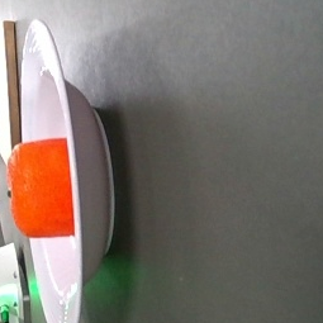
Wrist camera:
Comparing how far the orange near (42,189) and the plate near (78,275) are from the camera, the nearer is the plate.
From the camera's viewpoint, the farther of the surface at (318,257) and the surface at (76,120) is the surface at (76,120).
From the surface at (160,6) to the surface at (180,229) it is 10 cm.
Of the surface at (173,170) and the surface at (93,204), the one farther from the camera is the surface at (93,204).
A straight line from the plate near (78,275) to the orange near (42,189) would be 7 cm long.
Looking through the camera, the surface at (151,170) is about 24 cm away.
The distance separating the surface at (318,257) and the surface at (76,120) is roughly 16 cm.
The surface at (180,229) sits 21 cm from the camera.
